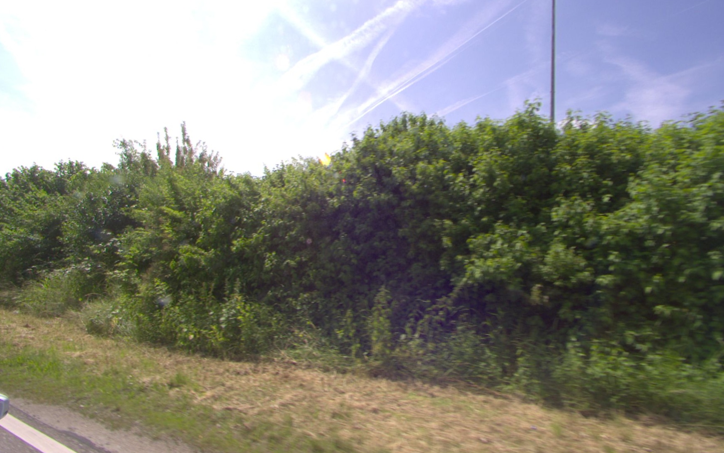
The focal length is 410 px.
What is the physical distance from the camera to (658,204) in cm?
473

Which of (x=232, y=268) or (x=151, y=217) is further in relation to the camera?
(x=151, y=217)

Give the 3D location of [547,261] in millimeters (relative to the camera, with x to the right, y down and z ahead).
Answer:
(2460, 452, 5339)

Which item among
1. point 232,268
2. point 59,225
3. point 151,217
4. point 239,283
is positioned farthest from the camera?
point 59,225

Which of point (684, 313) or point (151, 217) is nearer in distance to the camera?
point (684, 313)

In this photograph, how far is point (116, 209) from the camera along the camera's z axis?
13.2 m

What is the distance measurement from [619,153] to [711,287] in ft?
6.38

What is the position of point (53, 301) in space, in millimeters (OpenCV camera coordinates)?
(-7916, 1851, 10550)

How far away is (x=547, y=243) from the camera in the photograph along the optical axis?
5.46 m

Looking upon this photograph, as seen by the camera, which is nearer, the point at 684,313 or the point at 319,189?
the point at 684,313

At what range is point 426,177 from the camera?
6.24 metres

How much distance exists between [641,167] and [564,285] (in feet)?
7.01

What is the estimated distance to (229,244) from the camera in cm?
808

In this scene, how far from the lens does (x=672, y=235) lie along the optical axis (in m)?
4.34

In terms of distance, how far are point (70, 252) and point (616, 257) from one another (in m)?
14.7

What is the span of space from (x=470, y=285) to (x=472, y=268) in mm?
208

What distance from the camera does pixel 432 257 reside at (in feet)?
21.4

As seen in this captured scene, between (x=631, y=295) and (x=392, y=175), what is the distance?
12.2ft

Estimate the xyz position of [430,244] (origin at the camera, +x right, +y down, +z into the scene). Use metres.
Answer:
(1.09, 0.28, 6.45)

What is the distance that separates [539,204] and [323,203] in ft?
12.1

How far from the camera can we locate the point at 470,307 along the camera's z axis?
224 inches

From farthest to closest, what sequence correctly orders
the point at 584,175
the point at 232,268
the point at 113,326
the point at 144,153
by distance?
the point at 144,153
the point at 113,326
the point at 232,268
the point at 584,175

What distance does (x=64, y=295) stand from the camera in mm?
10346
